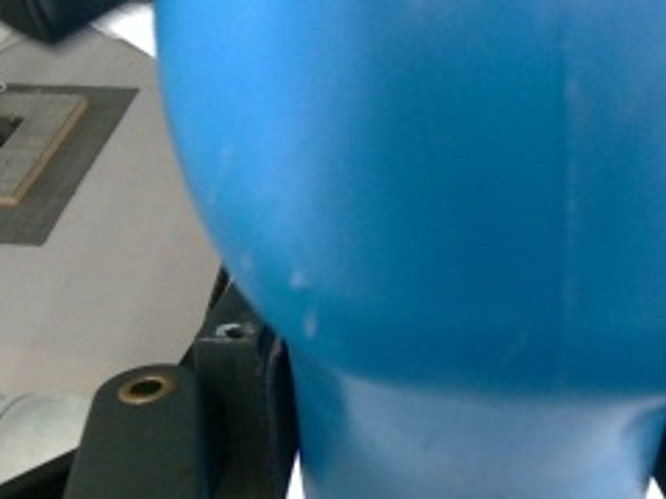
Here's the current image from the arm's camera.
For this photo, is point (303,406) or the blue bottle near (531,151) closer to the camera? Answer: the blue bottle near (531,151)
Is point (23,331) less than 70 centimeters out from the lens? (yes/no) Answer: no
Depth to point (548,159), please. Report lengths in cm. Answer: 4.3 centimeters
